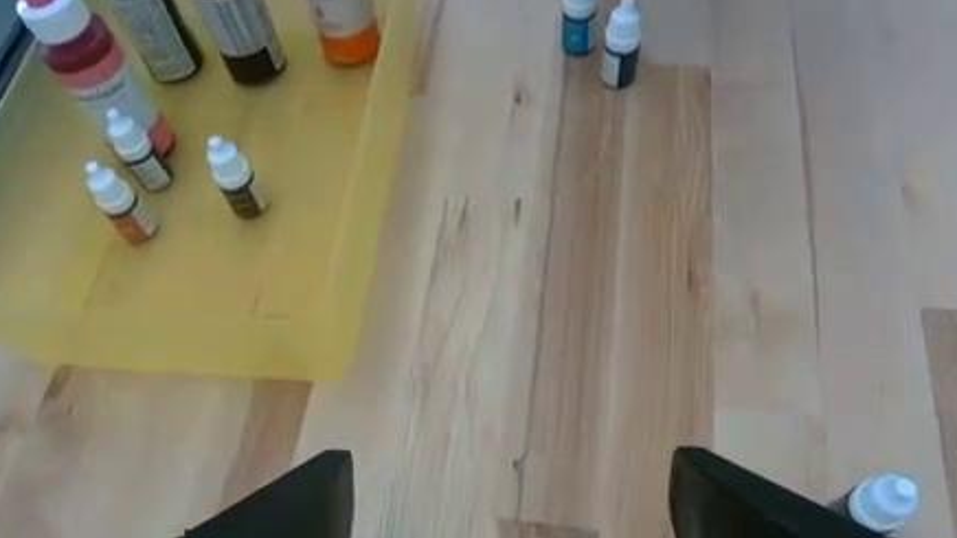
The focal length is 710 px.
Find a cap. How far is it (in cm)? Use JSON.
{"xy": [883, 499], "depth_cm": 23.5}
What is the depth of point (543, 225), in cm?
34.8
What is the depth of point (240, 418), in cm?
31.9
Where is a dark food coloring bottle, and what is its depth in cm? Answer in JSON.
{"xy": [244, 36], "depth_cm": 38.3}
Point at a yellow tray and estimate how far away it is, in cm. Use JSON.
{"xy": [132, 290], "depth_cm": 35.8}
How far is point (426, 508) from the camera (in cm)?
29.0
